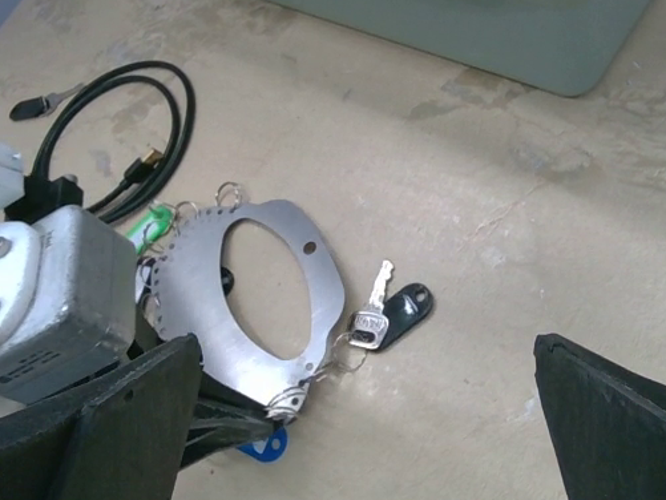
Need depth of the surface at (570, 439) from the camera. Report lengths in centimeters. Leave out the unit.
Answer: 11.8
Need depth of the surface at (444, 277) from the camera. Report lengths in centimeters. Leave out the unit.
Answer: 32.0
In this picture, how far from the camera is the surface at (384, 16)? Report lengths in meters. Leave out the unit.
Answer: 0.361
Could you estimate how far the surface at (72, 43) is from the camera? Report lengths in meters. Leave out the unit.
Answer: 0.578
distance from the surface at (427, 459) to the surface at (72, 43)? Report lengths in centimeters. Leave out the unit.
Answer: 52.1
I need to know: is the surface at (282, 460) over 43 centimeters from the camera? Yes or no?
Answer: no
